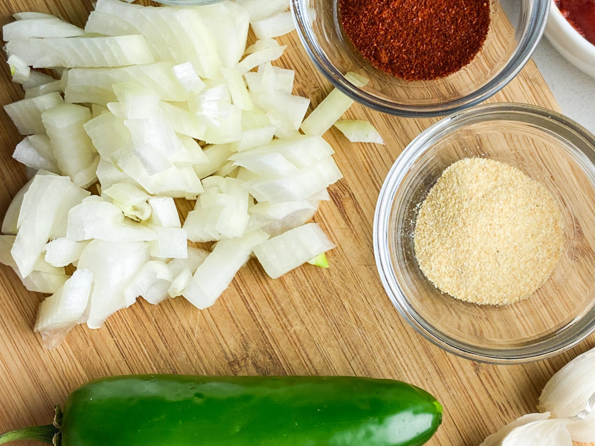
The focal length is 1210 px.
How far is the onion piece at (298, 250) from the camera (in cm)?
34.7
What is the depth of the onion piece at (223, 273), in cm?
34.6
